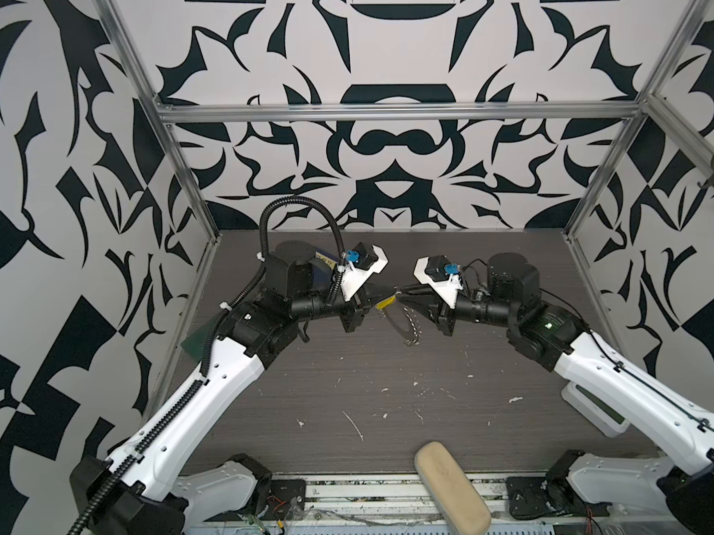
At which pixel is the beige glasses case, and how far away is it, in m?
(469, 515), 0.702 m
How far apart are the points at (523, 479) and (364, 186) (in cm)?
84.1
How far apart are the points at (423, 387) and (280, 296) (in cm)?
51.6
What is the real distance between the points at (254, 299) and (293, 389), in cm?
42.8
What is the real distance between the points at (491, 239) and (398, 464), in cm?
75.6
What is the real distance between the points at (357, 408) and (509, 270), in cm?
52.5
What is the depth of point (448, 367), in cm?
93.8
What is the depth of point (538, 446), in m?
0.820
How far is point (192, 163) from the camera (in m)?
1.074
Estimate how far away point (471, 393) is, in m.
0.909
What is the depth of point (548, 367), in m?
0.534
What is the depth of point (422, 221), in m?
1.258
